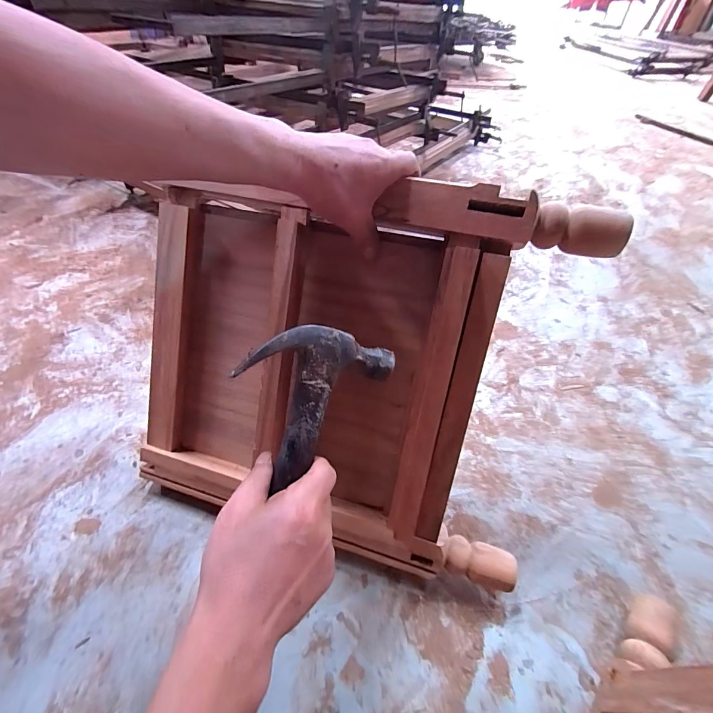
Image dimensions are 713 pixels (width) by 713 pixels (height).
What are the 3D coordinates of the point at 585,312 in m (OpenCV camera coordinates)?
(0.507, -0.097, 0.789)

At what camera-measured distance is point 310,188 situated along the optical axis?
306mm

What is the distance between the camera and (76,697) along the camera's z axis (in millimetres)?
357

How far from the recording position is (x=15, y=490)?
1.615 feet

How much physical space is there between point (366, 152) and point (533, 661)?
1.789ft

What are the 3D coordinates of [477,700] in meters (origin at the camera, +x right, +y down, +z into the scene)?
(0.123, 0.350, 0.362)

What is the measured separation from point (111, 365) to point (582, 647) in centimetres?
80.0

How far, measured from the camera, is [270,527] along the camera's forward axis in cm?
23.0

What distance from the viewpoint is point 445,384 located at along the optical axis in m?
0.366

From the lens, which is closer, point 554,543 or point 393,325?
point 393,325

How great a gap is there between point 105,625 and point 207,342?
33.6cm

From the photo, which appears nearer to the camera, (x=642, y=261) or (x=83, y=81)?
(x=83, y=81)

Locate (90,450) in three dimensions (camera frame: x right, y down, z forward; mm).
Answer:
(-401, 141, 537)

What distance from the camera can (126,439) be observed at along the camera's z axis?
21.75 inches

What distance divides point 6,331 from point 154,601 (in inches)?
25.16

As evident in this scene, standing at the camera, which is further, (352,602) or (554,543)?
(554,543)

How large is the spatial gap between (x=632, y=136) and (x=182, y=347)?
85.03 inches

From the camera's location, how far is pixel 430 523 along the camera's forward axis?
39.7cm

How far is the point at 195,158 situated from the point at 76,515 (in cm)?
48.9

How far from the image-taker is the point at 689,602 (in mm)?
424

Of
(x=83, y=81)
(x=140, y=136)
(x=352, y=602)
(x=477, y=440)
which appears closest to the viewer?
(x=83, y=81)

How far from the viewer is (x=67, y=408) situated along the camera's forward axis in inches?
22.97

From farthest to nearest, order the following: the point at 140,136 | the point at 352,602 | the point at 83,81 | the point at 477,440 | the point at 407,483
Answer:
the point at 477,440 > the point at 352,602 > the point at 407,483 > the point at 140,136 > the point at 83,81
